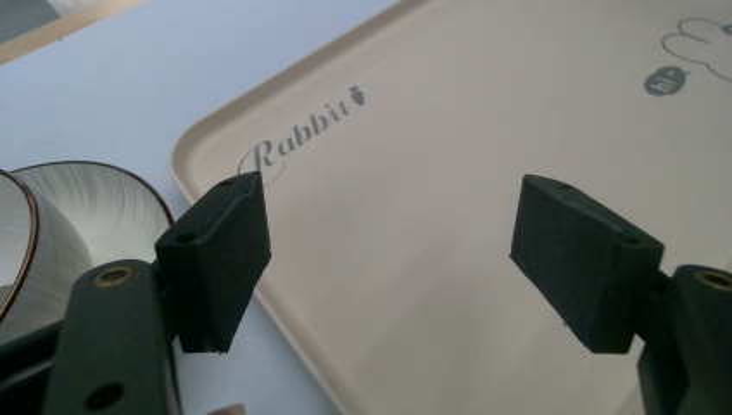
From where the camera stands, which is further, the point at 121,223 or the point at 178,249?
the point at 121,223

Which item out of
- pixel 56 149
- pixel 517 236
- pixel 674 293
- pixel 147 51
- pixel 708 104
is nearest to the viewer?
pixel 674 293

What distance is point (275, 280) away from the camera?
18.5 cm

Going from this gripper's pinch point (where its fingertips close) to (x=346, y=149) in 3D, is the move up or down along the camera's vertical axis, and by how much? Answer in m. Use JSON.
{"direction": "up", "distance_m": 0.031}

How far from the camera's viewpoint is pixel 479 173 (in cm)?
20.7

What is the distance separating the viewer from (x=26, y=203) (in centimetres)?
14.3

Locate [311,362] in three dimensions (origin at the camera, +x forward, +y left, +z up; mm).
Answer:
(156, 23, -64)

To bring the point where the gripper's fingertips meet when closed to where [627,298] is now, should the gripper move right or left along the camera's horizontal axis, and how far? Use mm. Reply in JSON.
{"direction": "right", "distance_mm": 49}

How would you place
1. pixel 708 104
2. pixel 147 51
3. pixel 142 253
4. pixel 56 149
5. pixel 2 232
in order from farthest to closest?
pixel 147 51
pixel 56 149
pixel 708 104
pixel 142 253
pixel 2 232

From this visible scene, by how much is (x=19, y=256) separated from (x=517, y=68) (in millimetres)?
290

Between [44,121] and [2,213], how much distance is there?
175mm

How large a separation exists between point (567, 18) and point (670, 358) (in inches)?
11.10

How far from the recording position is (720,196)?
0.185 meters

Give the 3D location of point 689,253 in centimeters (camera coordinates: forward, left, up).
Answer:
(17.2, -14.9, -2.1)

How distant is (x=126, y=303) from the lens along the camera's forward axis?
6.4cm

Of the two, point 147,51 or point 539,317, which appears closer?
point 539,317

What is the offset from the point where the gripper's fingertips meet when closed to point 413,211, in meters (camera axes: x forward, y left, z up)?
(0.091, -0.020, -0.007)

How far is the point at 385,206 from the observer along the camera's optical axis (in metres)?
0.202

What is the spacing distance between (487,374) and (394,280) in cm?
5.6

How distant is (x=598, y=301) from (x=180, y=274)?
3.40 inches

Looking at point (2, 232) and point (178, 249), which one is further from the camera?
point (2, 232)

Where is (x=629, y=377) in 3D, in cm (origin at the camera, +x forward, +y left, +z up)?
(14.7, -10.4, -6.7)

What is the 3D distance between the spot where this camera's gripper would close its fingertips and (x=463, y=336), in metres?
0.090

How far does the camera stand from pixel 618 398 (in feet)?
0.472

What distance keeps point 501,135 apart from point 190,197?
18.2 centimetres

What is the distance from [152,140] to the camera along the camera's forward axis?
0.844 feet

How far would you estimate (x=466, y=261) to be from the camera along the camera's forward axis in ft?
0.591
